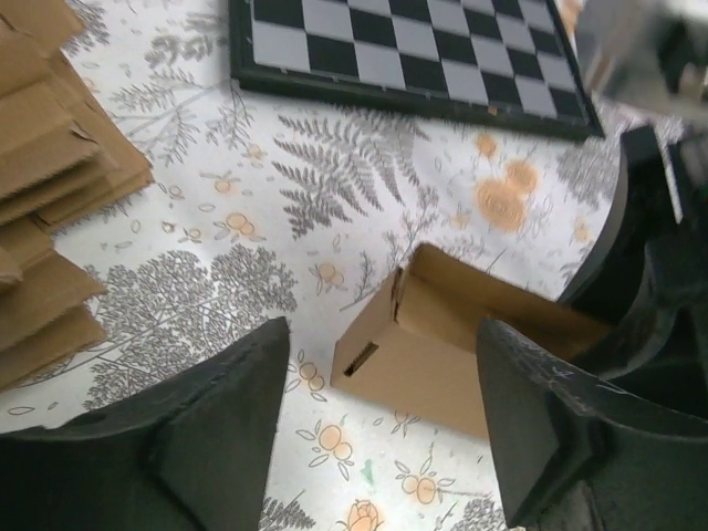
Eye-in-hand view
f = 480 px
Tell me whether the chessboard near (451, 60) is left or right of the end effector. right
At what distance from the camera does the chessboard near (451, 60) appear? Report lengths in cm. Round it. Don't use digits. thirty-eight centimetres
How far is the fingertip position from the box near (406, 347)? Report lengths in cm. Round it. Don't use digits. five centimetres
